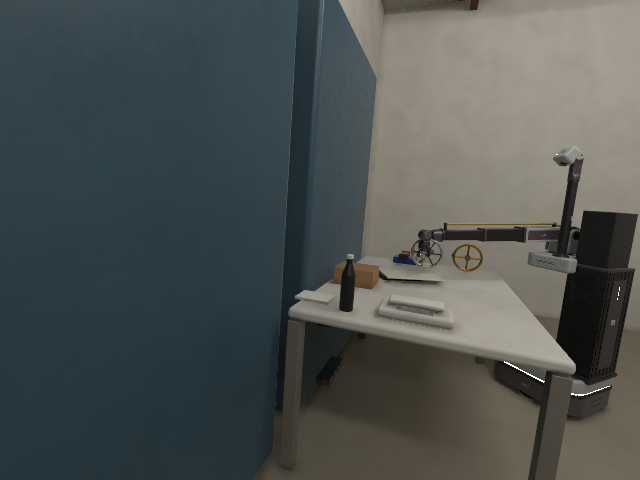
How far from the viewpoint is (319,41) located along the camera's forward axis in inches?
61.42

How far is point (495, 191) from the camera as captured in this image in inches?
154.63

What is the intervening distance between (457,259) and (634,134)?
7.141 feet

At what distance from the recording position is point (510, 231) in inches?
80.75

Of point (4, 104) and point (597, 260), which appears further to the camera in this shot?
point (597, 260)

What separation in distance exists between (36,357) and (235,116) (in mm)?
754

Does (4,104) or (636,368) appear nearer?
(4,104)

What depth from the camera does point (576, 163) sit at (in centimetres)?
193.6

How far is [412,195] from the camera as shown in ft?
13.96

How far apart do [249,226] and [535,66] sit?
4127 mm

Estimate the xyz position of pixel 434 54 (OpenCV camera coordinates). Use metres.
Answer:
(1.395, -2.260, 4.006)

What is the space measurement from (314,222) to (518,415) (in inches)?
66.31

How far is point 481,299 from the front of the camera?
171.4cm

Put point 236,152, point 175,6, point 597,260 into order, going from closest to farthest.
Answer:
1. point 175,6
2. point 236,152
3. point 597,260

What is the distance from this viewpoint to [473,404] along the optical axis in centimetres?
204.5

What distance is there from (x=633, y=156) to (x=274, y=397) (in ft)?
14.18

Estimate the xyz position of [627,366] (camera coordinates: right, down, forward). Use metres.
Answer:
(2.542, 1.046, 2.719)

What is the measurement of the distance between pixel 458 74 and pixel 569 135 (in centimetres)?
140.7

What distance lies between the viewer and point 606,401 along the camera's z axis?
6.745 ft

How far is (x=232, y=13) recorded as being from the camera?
929 mm

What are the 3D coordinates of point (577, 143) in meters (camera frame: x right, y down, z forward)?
(2.827, -1.060, 3.611)

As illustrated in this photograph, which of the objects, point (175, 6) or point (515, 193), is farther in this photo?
point (515, 193)

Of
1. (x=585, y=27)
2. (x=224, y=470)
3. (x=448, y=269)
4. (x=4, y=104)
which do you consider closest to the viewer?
(x=4, y=104)
